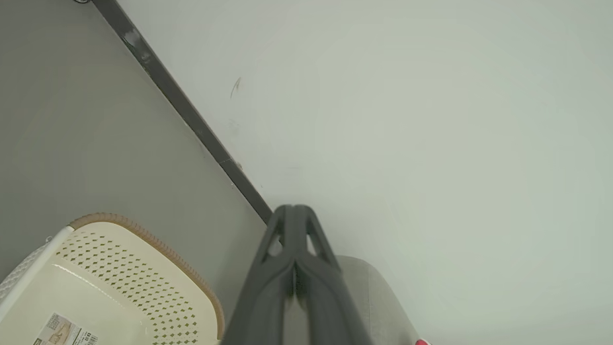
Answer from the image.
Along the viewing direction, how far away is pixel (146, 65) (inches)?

30.8 inches

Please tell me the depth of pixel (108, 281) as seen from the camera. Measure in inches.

20.1 inches

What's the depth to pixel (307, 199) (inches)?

38.3 inches

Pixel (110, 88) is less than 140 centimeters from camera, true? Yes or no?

Yes

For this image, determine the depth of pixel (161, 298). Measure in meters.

0.537 meters

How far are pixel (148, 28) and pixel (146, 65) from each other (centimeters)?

8.7 centimeters

